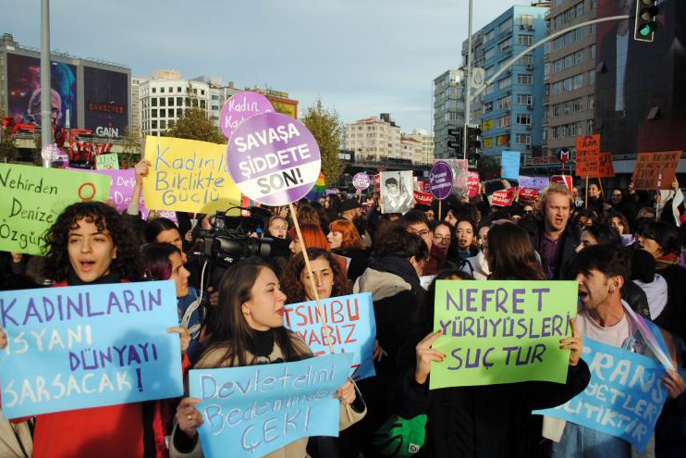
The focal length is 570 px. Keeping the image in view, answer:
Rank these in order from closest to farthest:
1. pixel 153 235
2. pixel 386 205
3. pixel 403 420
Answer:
pixel 403 420 < pixel 153 235 < pixel 386 205

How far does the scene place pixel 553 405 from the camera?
9.43 ft

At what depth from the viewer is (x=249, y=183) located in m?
3.58

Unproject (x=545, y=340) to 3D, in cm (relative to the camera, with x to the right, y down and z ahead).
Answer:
(101, 56, 283)

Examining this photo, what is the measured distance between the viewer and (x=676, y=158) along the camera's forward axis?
12753 millimetres

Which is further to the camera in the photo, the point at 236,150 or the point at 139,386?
the point at 236,150

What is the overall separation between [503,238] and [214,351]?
185 cm

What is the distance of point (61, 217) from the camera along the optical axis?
3.01 m

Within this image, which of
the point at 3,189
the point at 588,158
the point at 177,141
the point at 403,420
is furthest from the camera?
the point at 588,158

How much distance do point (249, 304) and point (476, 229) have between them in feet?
22.7

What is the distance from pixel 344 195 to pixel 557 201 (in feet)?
60.7

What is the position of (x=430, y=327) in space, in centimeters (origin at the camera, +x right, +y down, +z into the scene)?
(46, 51, 294)

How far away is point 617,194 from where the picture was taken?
1377cm

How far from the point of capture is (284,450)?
8.76 ft

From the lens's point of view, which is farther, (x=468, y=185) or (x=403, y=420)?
(x=468, y=185)

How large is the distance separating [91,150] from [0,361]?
157 feet

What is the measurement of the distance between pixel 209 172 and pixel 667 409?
467cm

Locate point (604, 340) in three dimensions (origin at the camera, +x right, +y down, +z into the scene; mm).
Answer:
(1483, 635, 3192)

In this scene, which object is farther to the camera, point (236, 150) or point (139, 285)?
point (236, 150)

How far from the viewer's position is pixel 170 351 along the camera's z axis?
2.61 meters

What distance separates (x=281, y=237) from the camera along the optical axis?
6.45 m

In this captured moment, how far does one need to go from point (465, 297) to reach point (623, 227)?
6.23 meters

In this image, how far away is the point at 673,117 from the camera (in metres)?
41.6
